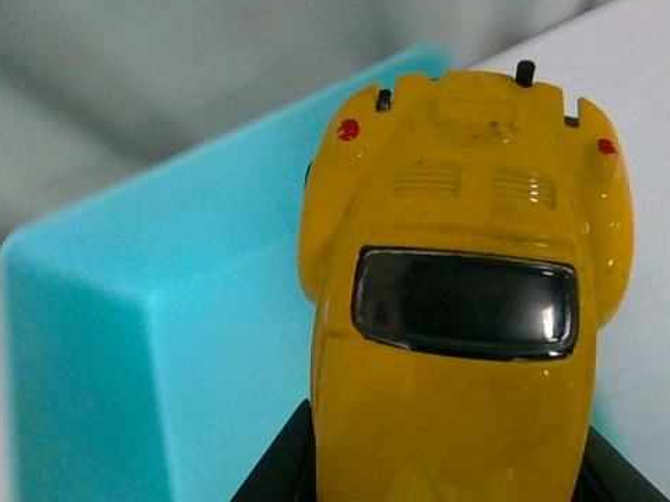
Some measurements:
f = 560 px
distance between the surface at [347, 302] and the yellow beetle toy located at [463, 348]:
1.5 cm
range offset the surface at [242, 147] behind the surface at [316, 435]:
19.4 cm
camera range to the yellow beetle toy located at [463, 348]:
6.4 cm
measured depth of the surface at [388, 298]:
6.7 cm
